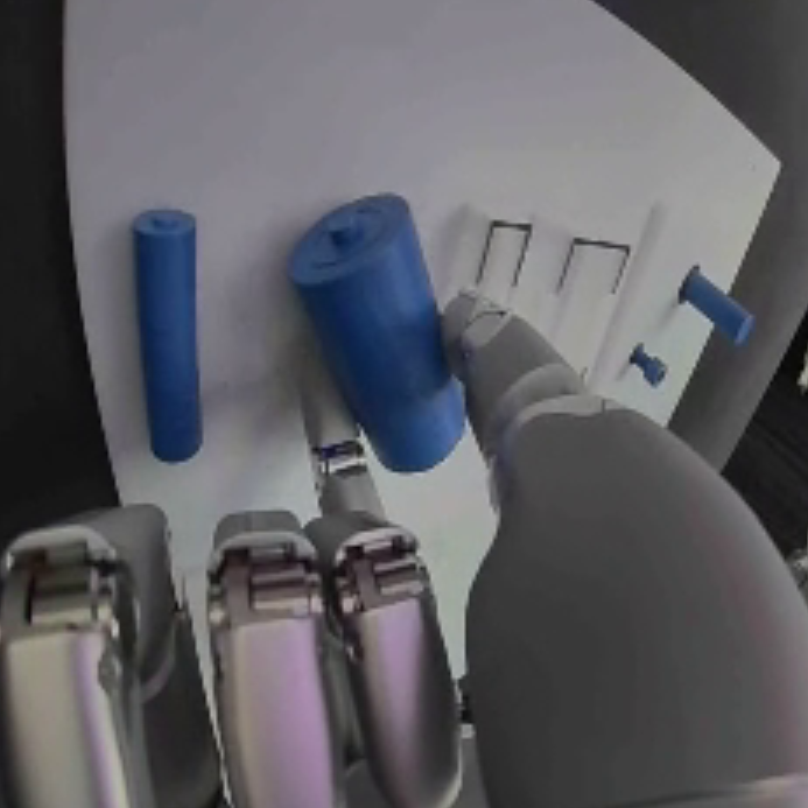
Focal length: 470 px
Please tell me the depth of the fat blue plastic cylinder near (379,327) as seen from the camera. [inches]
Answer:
roughly 4.5 inches
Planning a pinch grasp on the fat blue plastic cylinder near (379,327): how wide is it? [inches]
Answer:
roughly 1.3 inches
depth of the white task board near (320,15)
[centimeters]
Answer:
roughly 8.8 centimeters
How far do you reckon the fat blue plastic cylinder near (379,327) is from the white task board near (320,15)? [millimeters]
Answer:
roughly 64 millimeters
